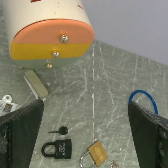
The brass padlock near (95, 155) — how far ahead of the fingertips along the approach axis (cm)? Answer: approx. 5.6 centimeters
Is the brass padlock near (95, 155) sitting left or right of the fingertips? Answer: right
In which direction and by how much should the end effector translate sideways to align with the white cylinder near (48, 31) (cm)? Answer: left 9.4 centimeters
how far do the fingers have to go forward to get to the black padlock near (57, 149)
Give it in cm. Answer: approx. 5.2 centimeters
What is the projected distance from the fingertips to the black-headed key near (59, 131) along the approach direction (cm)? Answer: approx. 11.1 centimeters
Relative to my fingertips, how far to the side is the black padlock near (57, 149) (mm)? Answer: left 96 millimeters
